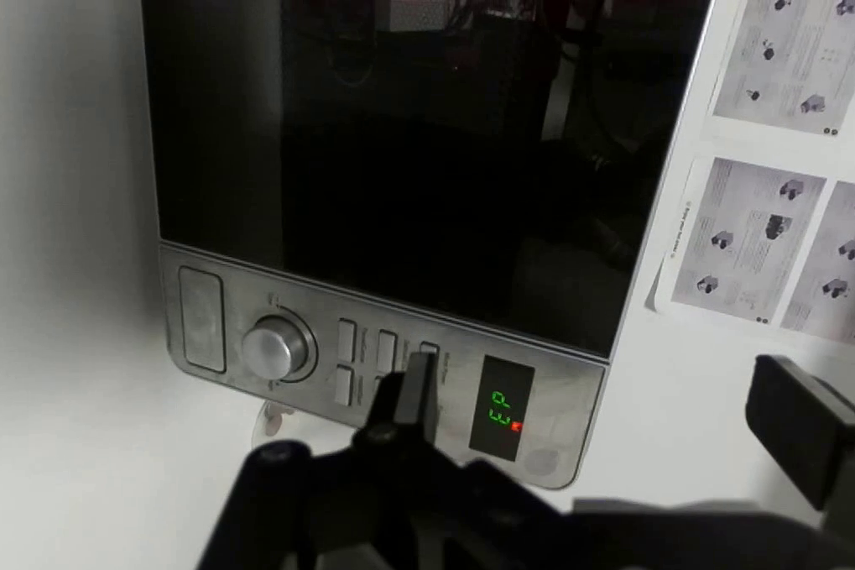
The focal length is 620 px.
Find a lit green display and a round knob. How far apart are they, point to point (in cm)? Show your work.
Lit green display: pixel (503, 408), depth ~ 28.9 cm
Round knob: pixel (274, 348), depth ~ 30.7 cm
Gap in the image plane ~ 11.7 cm
Depth gap = 30.7 - 28.9 = 1.8 cm
Distance = sqrt(gap in the image plane**2 + depth gap**2) = sqrt(11.7**2 + 1.8**2) = 11.8 cm
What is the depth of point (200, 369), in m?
0.35
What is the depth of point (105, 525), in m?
0.37
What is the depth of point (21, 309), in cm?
28.3
